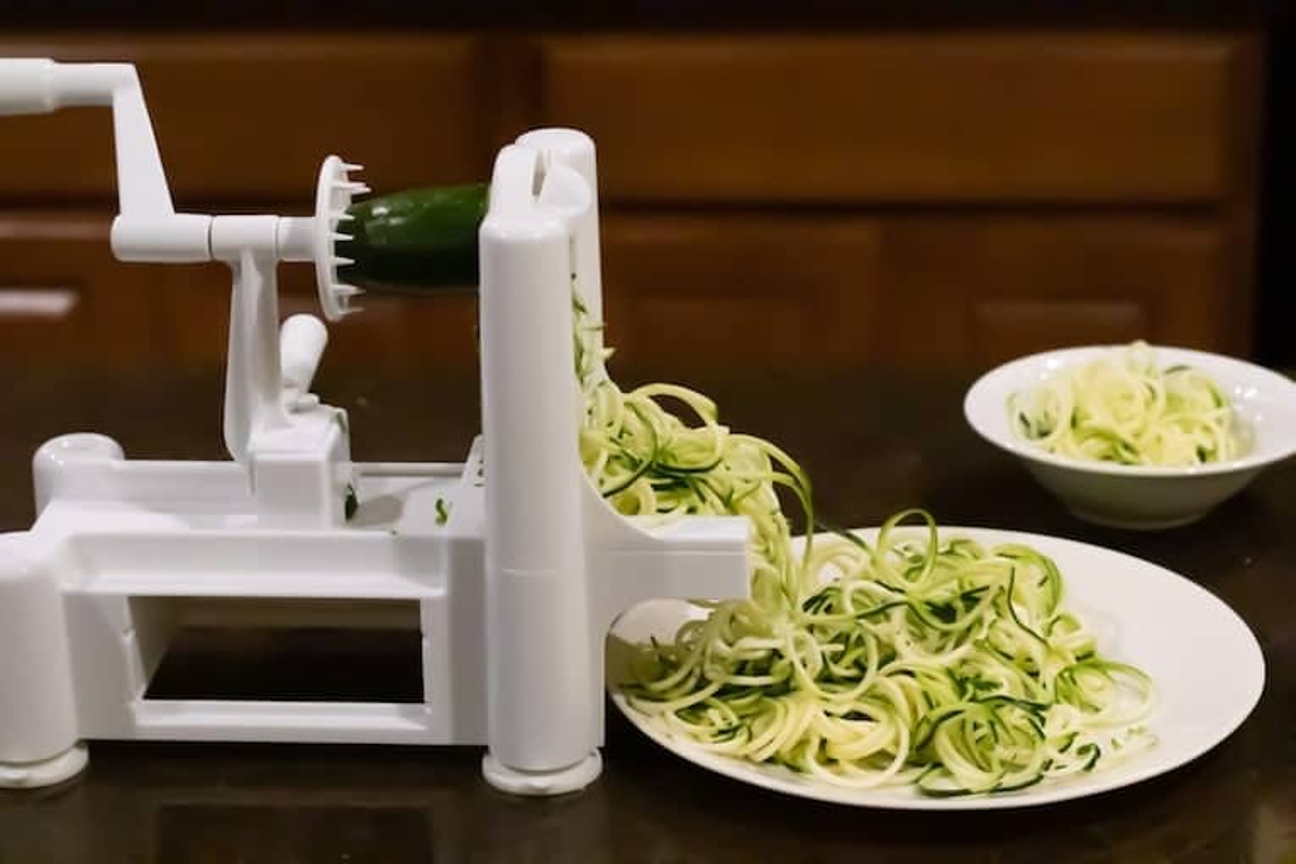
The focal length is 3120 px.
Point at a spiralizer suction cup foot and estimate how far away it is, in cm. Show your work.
Position in the image: (542, 778)
Opposite edges: (487, 778), (602, 771)
Span in the image = sqrt((602 - 487)**2 + (778 - 771)**2) = 115 px
True span ~ 4.6 cm
Depth = focal length * true span / span in the image = 3120 * 4.6 / 115 = 124.8 cm
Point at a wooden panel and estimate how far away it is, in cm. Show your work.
Position in the image: (903, 114)
Opposite edges: (542, 109), (1229, 119)
Span in the image = sqrt((1229 - 542)**2 + (119 - 109)**2) = 687 px
True span ~ 49.2 cm
Depth = focal length * true span / span in the image = 3120 * 49.2 / 687 = 223.4 cm
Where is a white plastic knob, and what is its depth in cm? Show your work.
Position in the image: (302, 351)
Opposite edges: (295, 390), (307, 315)
Span in the image = sqrt((307 - 295)**2 + (390 - 315)**2) = 76 px
True span ~ 3.3 cm
Depth = focal length * true span / span in the image = 3120 * 3.3 / 76 = 135.5 cm
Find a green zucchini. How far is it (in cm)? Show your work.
Position in the image: (415, 239)
Opposite edges: (339, 254), (485, 216)
Span in the image = sqrt((485 - 339)**2 + (254 - 216)**2) = 151 px
True span ~ 6.0 cm
Depth = focal length * true span / span in the image = 3120 * 6.0 / 151 = 124.0 cm
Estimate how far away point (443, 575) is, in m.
1.240
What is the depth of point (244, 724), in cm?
126.2
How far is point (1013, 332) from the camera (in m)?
2.281
